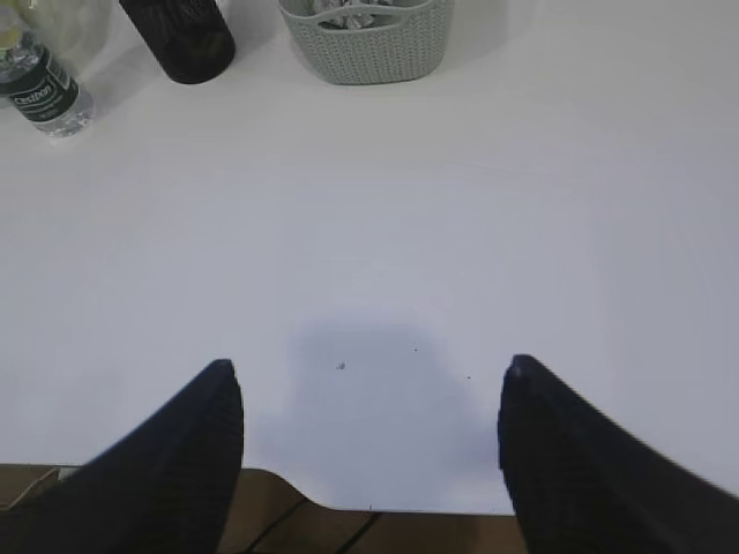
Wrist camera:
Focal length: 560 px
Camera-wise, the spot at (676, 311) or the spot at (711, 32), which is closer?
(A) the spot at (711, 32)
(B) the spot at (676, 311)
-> B
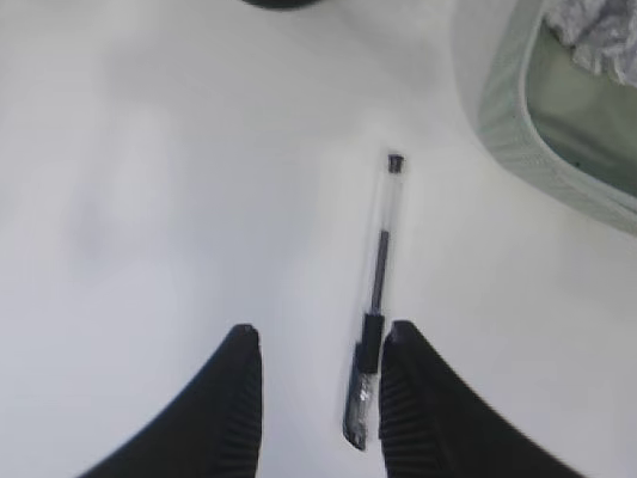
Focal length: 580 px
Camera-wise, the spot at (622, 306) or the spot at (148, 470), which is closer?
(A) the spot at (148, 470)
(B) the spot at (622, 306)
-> A
